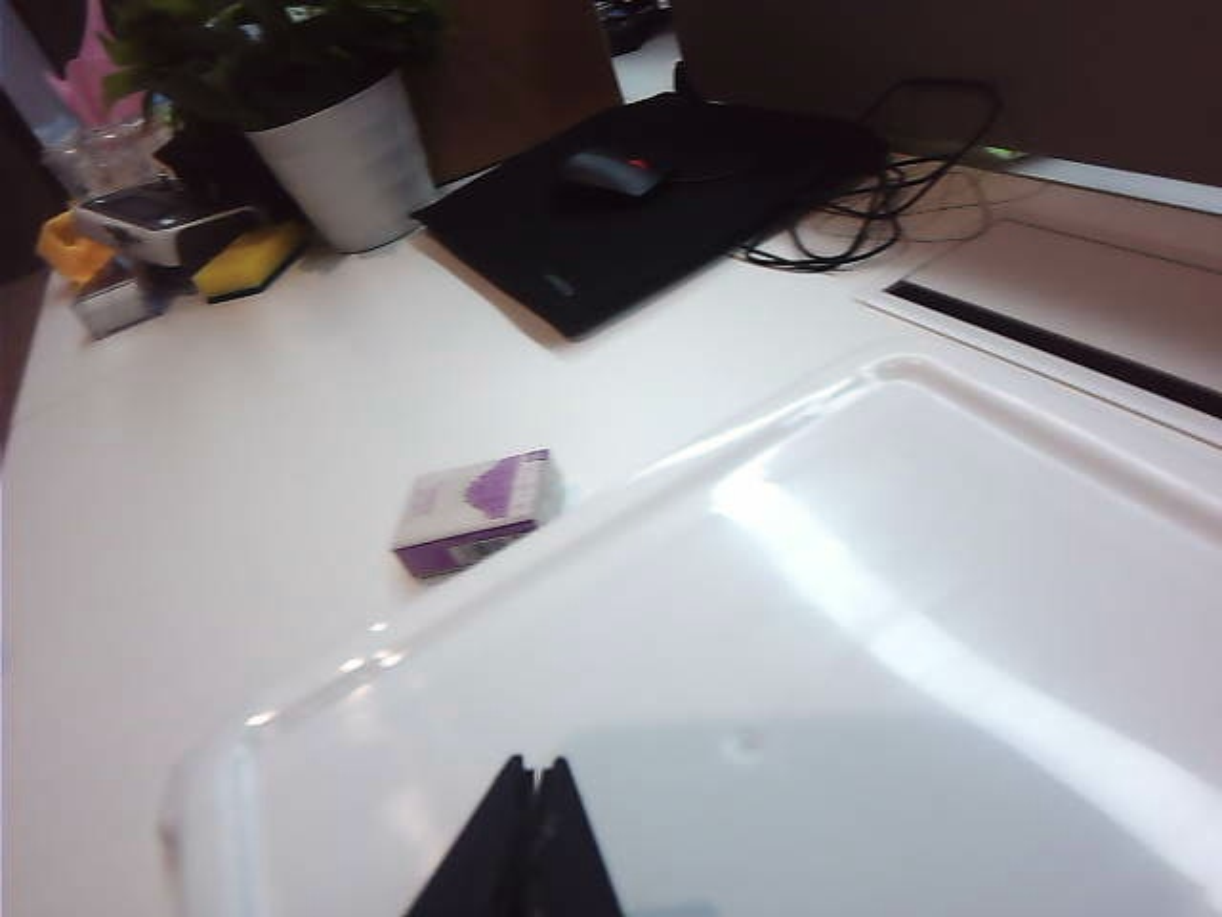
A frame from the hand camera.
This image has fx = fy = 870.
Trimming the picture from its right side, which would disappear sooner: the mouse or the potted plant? the mouse
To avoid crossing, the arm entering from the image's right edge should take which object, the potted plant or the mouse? the mouse
